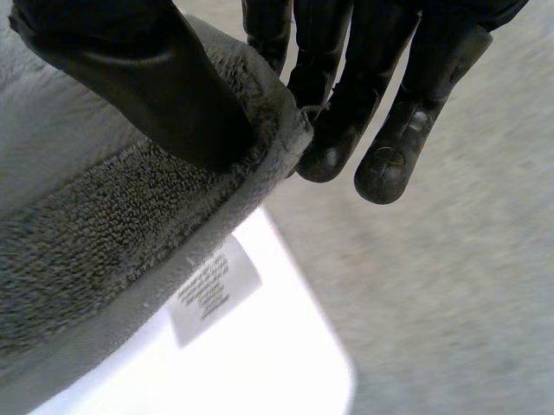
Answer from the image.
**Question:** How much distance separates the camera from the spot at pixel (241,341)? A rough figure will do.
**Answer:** 19 inches

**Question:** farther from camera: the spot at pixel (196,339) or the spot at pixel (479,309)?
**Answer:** The spot at pixel (479,309)

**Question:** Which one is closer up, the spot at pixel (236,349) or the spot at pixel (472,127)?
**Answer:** The spot at pixel (236,349)

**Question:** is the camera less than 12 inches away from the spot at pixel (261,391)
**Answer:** No

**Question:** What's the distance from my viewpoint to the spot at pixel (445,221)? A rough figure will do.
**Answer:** 23 inches

